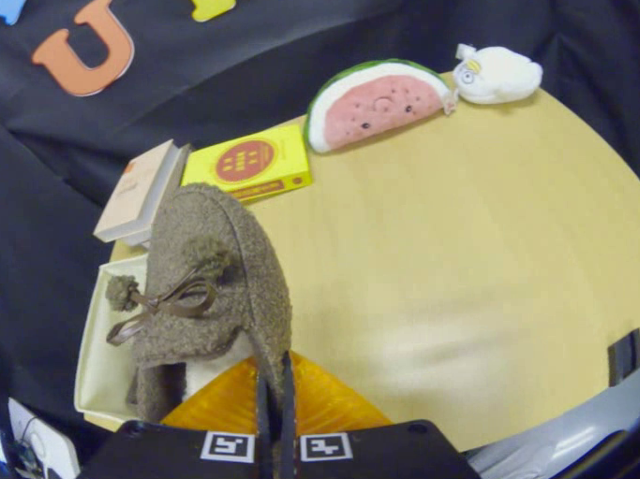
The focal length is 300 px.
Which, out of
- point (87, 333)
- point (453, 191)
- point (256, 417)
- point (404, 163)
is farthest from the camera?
point (404, 163)

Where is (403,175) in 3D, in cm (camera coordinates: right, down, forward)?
(14.7, -12.5, 50.1)

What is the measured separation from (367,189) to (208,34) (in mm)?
620

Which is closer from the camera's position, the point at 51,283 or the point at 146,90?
the point at 146,90

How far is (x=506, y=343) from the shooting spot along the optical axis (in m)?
0.287

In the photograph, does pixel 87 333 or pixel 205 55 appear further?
pixel 205 55

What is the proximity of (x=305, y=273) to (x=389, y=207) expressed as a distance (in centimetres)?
17.8

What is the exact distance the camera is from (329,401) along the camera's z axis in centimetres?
9.5

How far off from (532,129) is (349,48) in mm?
523

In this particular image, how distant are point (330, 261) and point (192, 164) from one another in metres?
0.405

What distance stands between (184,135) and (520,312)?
3.131ft

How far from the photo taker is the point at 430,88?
0.485m

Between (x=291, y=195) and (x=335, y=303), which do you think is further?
(x=291, y=195)

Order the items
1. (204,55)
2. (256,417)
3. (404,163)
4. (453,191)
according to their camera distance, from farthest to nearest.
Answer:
(204,55) > (404,163) > (453,191) > (256,417)

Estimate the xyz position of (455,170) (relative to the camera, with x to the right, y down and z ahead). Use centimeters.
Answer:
(23.6, -13.0, 46.9)

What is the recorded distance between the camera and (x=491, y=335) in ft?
0.991

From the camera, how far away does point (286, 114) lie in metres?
0.806

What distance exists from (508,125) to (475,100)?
94 mm

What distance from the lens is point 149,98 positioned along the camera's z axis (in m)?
0.677

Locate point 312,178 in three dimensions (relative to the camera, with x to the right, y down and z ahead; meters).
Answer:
(-0.013, -0.134, 0.568)

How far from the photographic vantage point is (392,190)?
48.8 cm

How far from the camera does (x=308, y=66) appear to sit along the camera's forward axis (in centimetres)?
68.5

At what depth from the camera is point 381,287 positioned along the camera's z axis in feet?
1.290
